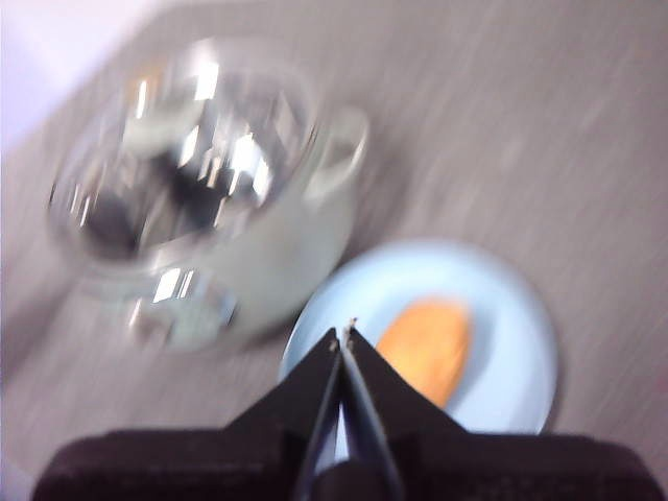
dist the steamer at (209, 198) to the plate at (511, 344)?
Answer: 32.7 cm.
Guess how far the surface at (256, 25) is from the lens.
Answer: 80.9 cm.
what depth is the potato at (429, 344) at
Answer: 31.7 cm.
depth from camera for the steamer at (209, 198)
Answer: 49.5 cm.
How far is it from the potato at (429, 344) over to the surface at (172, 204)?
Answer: 30.9 cm.
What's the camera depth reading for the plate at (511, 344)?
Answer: 35.8 cm.
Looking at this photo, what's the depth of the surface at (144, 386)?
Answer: 43.0 cm.
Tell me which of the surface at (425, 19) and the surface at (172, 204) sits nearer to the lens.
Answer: The surface at (172, 204).
